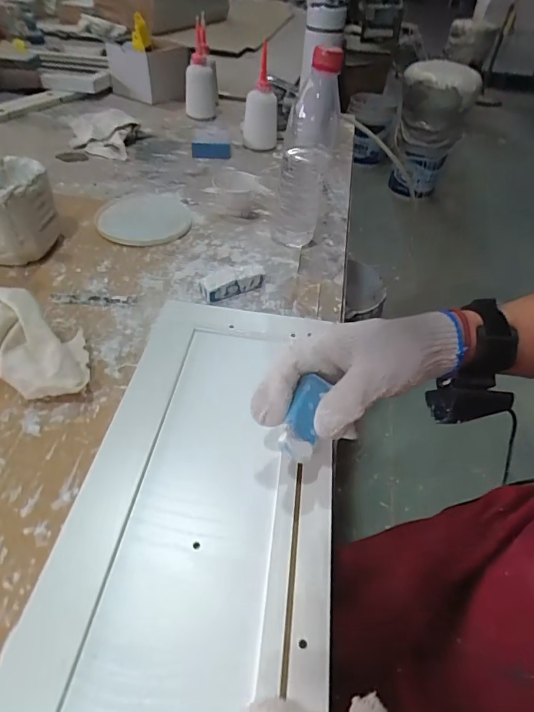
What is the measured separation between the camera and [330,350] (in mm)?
309

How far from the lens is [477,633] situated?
0.29 m

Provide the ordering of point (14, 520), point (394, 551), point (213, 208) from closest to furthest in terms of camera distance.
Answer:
point (14, 520)
point (394, 551)
point (213, 208)

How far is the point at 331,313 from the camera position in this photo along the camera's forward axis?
50.8cm

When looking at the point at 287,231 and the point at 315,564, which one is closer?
the point at 315,564

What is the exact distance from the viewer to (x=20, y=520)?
12.19 inches

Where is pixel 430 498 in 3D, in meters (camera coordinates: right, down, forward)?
(0.453, 0.394, 1.237)

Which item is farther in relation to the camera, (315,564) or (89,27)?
(89,27)

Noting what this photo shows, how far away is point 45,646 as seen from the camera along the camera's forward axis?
25.9cm

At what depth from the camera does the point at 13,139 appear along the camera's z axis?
2.606 ft

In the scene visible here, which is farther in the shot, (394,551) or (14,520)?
(394,551)

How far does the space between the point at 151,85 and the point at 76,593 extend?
1.09 metres

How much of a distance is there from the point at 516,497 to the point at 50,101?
3.595ft

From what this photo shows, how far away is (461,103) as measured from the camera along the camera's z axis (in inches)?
83.47

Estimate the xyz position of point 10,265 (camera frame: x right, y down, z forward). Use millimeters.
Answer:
(-296, -105, 516)

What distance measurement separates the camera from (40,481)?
33.1 cm

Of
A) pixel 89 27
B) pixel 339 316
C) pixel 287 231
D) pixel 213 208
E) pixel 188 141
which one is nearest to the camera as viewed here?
pixel 339 316

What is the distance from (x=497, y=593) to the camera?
0.30m

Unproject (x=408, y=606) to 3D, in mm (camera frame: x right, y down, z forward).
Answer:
(104, 184, 329)

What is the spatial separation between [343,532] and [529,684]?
3.043 feet

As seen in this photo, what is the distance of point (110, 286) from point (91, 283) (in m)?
0.02

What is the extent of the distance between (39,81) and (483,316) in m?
1.12

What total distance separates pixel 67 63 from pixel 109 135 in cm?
55.3
